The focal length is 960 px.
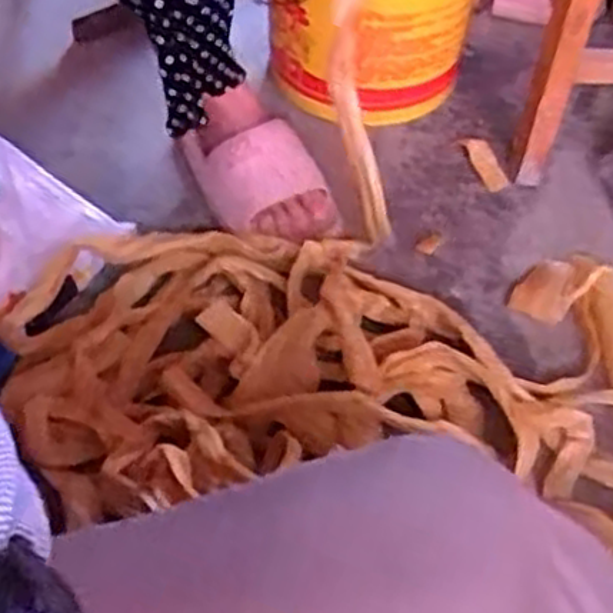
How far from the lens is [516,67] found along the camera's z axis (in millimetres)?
1101

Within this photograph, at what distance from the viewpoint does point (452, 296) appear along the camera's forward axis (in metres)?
0.907

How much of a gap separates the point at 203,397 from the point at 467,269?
29.6cm

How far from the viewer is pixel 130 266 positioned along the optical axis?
87.1cm

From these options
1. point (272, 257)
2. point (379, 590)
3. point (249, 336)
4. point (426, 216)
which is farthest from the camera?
point (426, 216)

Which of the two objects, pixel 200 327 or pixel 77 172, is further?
pixel 77 172

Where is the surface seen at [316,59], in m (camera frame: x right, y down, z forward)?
(0.011, -0.261, 0.998)

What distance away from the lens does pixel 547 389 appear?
2.726 ft

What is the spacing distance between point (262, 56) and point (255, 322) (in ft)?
1.647

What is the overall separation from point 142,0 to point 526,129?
0.400m

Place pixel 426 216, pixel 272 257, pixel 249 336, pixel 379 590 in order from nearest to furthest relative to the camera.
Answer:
pixel 379 590 → pixel 249 336 → pixel 272 257 → pixel 426 216

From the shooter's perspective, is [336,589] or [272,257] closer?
[336,589]

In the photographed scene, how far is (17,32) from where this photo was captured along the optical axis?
112.7 centimetres

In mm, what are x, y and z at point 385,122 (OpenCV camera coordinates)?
(87, -205, 1060)

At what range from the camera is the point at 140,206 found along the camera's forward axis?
38.77 inches

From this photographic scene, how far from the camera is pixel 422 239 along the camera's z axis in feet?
3.062

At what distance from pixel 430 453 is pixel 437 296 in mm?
527

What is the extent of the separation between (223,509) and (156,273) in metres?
0.501

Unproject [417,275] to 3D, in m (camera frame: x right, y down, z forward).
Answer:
(0.104, -0.031, 0.917)

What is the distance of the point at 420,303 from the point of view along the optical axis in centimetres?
88.2

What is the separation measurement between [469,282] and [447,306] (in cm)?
4.7

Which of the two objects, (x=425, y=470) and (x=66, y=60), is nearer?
(x=425, y=470)

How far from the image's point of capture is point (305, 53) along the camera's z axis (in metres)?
1.006
